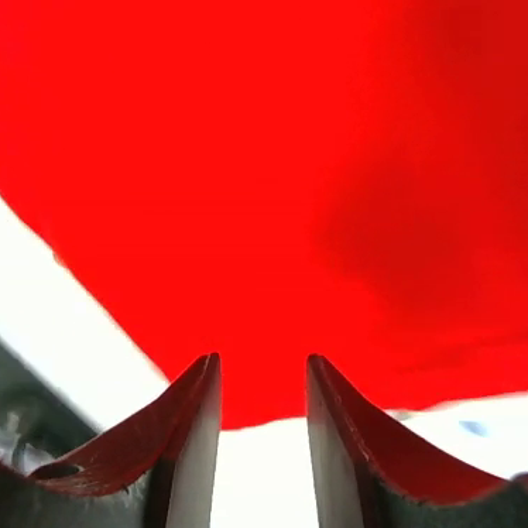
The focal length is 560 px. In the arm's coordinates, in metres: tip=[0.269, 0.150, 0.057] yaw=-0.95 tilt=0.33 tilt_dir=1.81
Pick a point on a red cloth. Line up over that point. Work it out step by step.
Red cloth: pixel (417, 167)
Spot straight below the gripper: (304, 265)
Gap right in the image ~ 0.029 m
Gap up in the image ~ 0.041 m
Image right, in the arm's axes = (cos(yaw), sin(yaw)) = (cos(-0.95), sin(-0.95)) = (0.582, -0.813)
Image up, in the arm's axes = (-sin(yaw), cos(yaw)) = (0.813, 0.582)
Move = gap right * image right + gap up * image up = 0.029 * (0.582, -0.813) + 0.041 * (0.813, 0.582) = (0.050, 0.000) m
Goal = tip + move = (0.269, 0.150) + (0.050, 0.000) = (0.319, 0.150) m
Distance to move = sqrt(0.050**2 + 0.000**2) = 0.050 m
Lined up before the move (within 0.02 m)? 0.050 >= 0.02, so no
